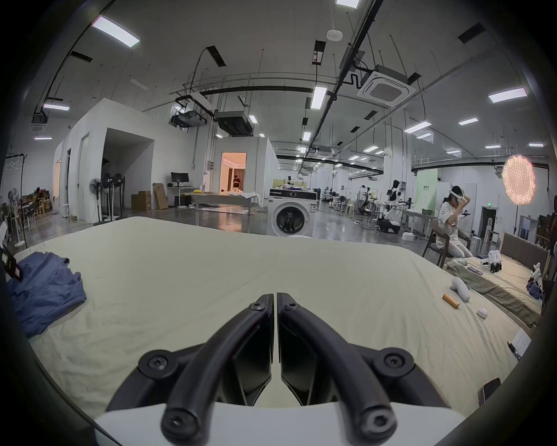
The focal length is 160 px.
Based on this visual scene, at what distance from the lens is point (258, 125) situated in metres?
8.100

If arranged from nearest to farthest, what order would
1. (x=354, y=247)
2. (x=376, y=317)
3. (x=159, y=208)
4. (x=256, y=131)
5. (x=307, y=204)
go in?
1. (x=376, y=317)
2. (x=354, y=247)
3. (x=307, y=204)
4. (x=159, y=208)
5. (x=256, y=131)

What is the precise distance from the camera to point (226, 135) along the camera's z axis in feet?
21.394

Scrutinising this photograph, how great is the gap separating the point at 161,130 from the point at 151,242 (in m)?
5.848

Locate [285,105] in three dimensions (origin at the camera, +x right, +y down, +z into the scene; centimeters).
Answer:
(35.1, -578.2, 679.5)

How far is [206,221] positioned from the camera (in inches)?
144.54

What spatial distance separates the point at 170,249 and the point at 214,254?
19.6cm

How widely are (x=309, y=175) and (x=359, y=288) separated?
25.705ft

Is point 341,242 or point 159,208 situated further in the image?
point 159,208

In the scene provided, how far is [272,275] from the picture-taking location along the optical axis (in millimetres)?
487

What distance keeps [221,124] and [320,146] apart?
4906 mm

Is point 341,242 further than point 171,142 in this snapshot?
No

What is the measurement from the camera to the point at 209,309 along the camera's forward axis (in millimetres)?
301

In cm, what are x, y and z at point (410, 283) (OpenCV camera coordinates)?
(46.7, 21.2, 43.7)

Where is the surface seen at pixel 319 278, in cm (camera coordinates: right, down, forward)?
(12.7, 17.1, 48.4)

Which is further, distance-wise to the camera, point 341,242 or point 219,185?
point 219,185

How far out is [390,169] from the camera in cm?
564.0

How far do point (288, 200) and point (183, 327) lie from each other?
1.805m

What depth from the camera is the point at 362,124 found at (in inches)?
284.84

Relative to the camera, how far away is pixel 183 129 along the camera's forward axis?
542.1 cm

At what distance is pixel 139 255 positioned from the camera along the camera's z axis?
1.519ft

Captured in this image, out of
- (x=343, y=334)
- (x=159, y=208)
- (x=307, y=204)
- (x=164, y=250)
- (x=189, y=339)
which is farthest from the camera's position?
(x=159, y=208)

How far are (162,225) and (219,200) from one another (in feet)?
3.493
